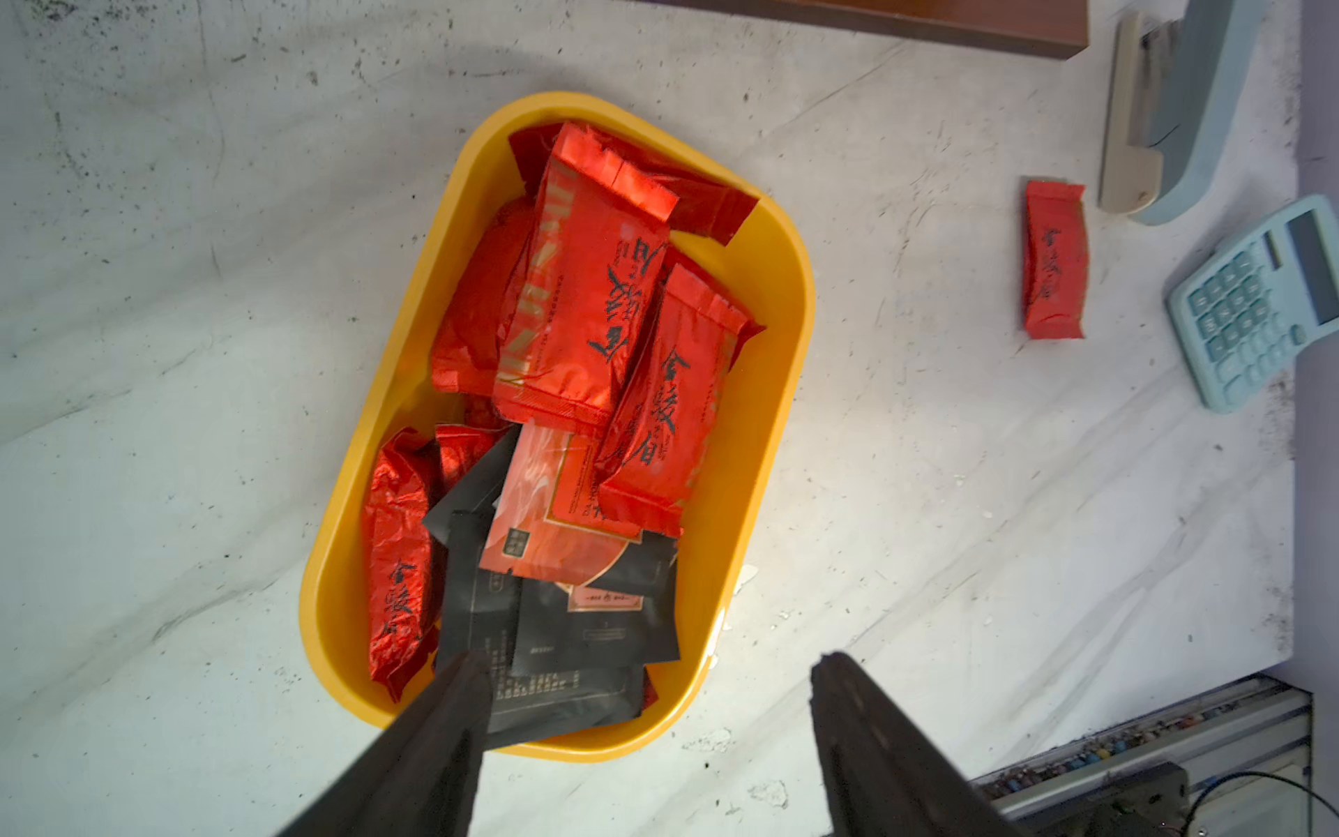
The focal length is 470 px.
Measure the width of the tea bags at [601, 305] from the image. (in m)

0.053 m wide.

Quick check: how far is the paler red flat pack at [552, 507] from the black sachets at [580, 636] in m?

0.053 m

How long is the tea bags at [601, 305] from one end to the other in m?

It comes to about 0.105 m.

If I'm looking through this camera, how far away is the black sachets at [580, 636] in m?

It's 0.196 m away.

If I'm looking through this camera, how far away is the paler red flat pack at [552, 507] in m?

0.189 m or so.

